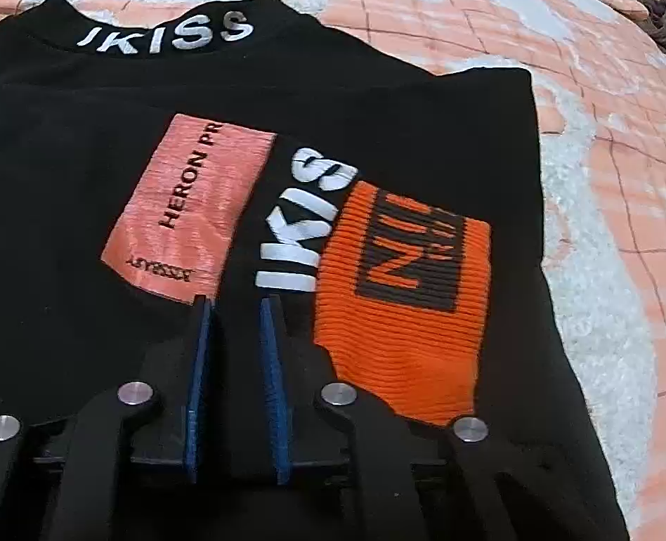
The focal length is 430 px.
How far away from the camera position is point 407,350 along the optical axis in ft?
0.372

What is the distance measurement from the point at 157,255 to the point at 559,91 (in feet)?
0.853

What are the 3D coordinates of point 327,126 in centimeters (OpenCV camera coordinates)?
(-0.1, -5.6, 16.3)

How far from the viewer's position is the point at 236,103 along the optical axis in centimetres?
16.3

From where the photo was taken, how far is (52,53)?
0.539ft

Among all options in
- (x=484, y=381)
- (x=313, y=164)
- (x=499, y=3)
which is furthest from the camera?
(x=499, y=3)

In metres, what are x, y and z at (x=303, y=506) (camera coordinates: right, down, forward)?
(-0.004, 0.061, 0.100)

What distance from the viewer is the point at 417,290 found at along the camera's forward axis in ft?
0.398

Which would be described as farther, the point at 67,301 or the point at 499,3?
the point at 499,3

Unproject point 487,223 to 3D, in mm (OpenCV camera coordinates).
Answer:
(52, -14, 138)

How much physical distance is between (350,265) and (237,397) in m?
0.048

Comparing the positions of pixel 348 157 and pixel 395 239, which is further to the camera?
pixel 348 157

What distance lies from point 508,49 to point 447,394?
0.820ft

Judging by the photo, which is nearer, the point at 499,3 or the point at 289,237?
the point at 289,237

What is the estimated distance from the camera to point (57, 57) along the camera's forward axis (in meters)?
0.165

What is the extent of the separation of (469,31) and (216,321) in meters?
0.265

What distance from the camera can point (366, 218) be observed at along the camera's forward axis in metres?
0.132

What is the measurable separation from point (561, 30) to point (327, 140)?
0.308m

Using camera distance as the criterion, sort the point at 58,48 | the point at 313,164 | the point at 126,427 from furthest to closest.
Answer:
the point at 58,48, the point at 313,164, the point at 126,427

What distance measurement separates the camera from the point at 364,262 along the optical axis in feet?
0.410

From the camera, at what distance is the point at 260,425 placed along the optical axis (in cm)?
10.2

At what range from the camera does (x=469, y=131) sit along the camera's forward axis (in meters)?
0.161

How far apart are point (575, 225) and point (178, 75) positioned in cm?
19.6
